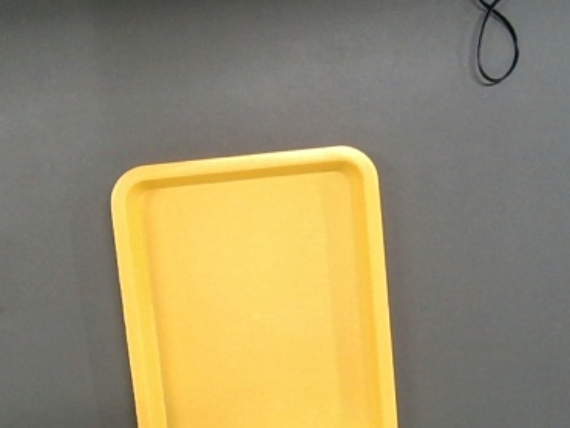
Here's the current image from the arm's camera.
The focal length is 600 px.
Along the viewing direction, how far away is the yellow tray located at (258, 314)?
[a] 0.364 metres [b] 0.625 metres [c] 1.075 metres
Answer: [b] 0.625 metres
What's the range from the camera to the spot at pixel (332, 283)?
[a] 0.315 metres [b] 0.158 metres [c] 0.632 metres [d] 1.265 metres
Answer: [c] 0.632 metres
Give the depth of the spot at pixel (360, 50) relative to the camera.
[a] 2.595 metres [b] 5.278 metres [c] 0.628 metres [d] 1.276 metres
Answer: [c] 0.628 metres
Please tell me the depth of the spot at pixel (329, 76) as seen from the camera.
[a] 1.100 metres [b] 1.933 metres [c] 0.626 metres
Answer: [c] 0.626 metres
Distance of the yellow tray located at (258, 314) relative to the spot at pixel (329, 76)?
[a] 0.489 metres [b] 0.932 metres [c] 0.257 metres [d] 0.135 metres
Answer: [c] 0.257 metres
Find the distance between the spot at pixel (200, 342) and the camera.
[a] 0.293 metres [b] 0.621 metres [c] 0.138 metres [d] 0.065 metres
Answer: [b] 0.621 metres
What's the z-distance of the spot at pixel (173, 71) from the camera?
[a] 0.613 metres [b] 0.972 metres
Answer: [a] 0.613 metres
